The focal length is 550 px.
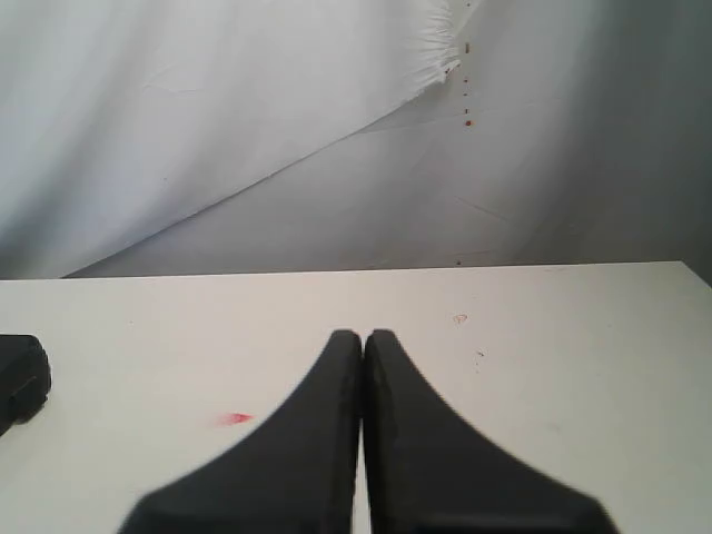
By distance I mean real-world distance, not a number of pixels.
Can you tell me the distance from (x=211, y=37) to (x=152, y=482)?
0.658m

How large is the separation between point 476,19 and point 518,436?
2.074ft

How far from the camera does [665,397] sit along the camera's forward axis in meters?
0.450

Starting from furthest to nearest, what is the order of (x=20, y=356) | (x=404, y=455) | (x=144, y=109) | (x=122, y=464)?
(x=144, y=109)
(x=20, y=356)
(x=122, y=464)
(x=404, y=455)

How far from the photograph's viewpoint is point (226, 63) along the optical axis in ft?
2.789

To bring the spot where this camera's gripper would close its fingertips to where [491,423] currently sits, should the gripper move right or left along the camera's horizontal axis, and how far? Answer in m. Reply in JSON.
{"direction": "right", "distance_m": 0.105}

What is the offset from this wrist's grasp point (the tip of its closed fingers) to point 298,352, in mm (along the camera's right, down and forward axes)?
(-57, 72, 419)

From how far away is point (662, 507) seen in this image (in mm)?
351

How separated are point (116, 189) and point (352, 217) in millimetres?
401

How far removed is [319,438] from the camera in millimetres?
73

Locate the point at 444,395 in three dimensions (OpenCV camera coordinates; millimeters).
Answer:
(76, 128, 465)

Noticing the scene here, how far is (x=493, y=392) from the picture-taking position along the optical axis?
46.6 cm

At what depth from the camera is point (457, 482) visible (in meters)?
0.061

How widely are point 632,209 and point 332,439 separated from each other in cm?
98.3

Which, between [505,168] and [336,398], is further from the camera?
[505,168]

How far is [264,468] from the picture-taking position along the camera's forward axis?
64mm

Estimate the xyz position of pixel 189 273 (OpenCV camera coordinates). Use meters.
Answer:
(-0.302, 0.052, 1.003)

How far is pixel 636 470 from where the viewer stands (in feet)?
1.249

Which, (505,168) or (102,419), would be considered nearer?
(102,419)

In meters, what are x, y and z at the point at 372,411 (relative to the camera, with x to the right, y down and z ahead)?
(0.003, 0.029, 0.095)

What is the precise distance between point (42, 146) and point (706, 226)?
111.2cm

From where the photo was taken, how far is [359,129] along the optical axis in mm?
885

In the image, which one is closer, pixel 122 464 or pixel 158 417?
pixel 122 464

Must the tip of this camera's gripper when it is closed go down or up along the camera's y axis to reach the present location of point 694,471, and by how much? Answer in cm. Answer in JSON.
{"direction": "down", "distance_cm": 12.1}

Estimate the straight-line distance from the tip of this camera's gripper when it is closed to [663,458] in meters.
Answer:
0.364

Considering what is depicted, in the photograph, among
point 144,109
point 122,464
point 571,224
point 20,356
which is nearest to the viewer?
point 122,464
